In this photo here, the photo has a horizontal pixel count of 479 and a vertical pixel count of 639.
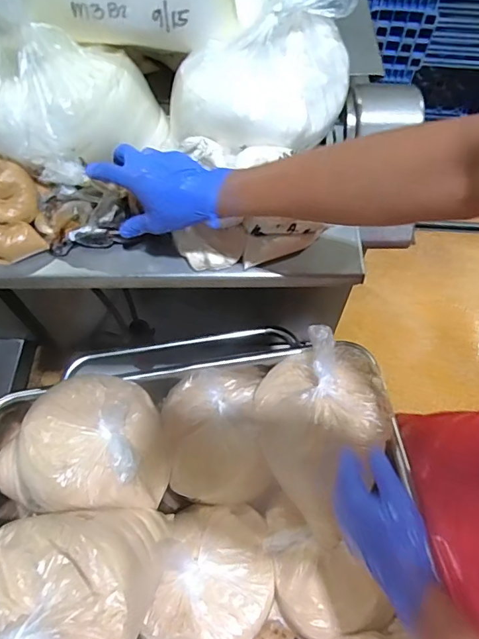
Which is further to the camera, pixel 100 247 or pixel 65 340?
pixel 65 340

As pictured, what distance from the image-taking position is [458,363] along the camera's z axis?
5.140 ft

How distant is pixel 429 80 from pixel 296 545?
1.883 metres

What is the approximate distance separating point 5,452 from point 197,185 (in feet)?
1.814

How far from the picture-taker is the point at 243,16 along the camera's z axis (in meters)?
0.746

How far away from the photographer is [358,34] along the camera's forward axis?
87.7 centimetres

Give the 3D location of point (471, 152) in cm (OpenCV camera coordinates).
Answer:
(16.9, -12.1, 33.3)

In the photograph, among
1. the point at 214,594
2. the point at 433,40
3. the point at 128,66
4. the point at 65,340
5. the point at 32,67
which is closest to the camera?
the point at 32,67

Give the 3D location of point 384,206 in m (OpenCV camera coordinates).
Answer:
(0.126, -0.098, 0.401)

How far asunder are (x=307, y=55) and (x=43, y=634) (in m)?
0.770

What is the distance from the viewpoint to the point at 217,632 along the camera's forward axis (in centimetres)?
70.7

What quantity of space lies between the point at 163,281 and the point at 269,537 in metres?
0.464

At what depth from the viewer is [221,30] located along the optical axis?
60.7 cm

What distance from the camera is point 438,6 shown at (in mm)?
1552

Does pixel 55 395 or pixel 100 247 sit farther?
pixel 55 395

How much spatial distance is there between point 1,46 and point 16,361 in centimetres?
111.2

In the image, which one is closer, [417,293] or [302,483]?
[302,483]

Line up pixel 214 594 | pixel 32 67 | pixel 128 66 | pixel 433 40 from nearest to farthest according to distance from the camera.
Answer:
pixel 32 67
pixel 128 66
pixel 214 594
pixel 433 40

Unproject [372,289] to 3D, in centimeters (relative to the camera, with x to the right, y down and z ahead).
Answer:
(48.8, -11.2, 169.5)

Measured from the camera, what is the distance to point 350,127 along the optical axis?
0.739 meters

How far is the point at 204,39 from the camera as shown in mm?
593

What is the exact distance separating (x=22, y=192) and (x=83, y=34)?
0.704ft

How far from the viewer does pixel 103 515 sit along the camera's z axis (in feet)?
2.258
